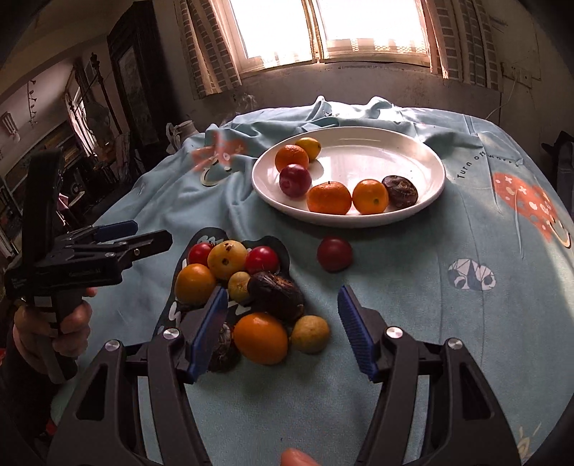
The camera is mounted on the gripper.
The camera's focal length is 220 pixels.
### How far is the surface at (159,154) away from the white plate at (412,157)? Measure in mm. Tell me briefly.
About 1771 mm, straight-line.

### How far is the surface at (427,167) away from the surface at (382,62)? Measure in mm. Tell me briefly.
About 860 mm, straight-line.

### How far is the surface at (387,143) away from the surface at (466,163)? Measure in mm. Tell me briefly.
About 139 mm, straight-line.

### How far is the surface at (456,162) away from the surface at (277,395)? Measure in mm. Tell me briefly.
About 375 mm, straight-line.

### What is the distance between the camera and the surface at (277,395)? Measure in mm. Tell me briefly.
I'd say 122 mm.

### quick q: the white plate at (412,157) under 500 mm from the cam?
Yes.

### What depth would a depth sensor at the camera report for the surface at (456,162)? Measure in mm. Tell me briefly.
The surface at (456,162) sits about 253 mm away.

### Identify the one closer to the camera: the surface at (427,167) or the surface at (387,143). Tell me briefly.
Going with the surface at (427,167).

